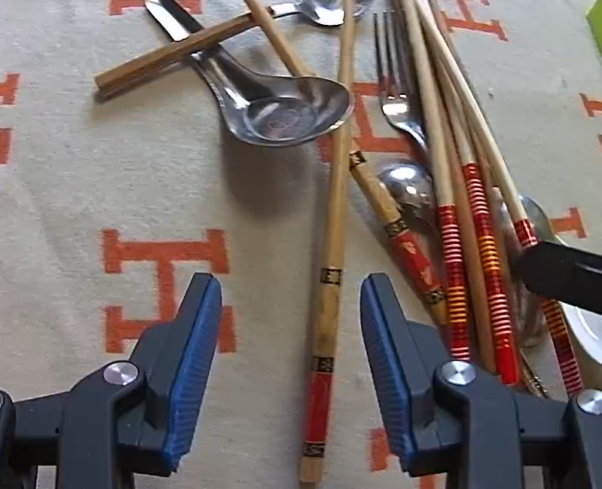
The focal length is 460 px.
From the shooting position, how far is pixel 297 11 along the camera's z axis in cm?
20.4

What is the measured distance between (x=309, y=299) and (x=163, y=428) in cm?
9.8

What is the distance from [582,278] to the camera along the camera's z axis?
0.131 metres

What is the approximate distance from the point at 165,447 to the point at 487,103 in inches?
8.43

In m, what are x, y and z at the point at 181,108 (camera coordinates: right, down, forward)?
(-0.049, -0.055, 0.180)

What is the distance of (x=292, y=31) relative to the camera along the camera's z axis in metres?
0.203

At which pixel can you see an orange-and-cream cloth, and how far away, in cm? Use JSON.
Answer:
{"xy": [4, 214], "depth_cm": 15.3}

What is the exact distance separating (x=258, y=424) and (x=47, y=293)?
0.287 ft

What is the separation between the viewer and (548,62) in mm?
238

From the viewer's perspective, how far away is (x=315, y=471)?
5.83 inches

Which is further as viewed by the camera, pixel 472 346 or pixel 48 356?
pixel 472 346

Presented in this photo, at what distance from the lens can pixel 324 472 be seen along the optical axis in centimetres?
15.4

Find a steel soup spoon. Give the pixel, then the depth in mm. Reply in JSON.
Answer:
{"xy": [290, 116], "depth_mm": 166}

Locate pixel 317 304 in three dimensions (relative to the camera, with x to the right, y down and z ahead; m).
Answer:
(0.006, 0.021, 0.161)

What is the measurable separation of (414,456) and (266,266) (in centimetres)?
10.7

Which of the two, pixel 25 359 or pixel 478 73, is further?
pixel 478 73

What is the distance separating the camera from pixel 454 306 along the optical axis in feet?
0.556

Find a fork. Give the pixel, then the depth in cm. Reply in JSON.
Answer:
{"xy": [399, 93], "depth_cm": 20.3}

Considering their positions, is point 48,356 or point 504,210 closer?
point 48,356

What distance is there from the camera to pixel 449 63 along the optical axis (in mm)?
198
